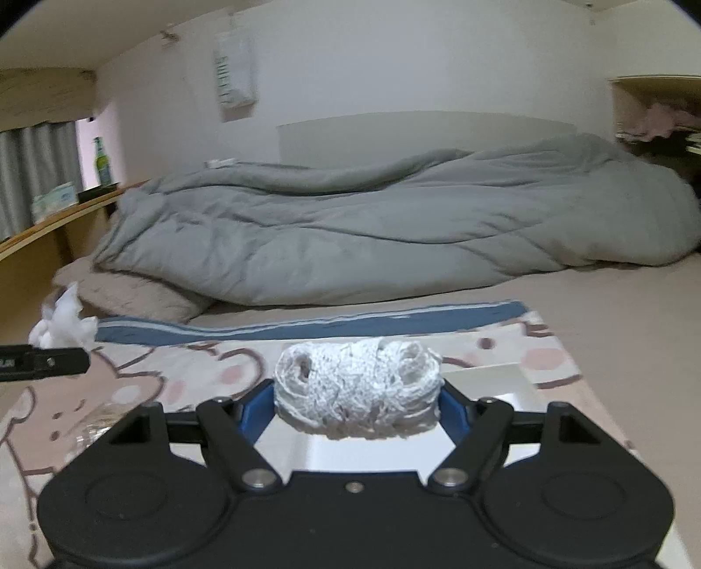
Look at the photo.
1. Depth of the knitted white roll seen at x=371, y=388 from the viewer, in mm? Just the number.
115
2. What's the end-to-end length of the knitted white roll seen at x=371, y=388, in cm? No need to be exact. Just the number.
6
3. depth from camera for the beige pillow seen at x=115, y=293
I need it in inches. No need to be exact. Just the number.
24
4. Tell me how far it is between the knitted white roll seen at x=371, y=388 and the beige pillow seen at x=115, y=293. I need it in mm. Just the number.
743
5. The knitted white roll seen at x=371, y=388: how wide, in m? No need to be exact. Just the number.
0.04
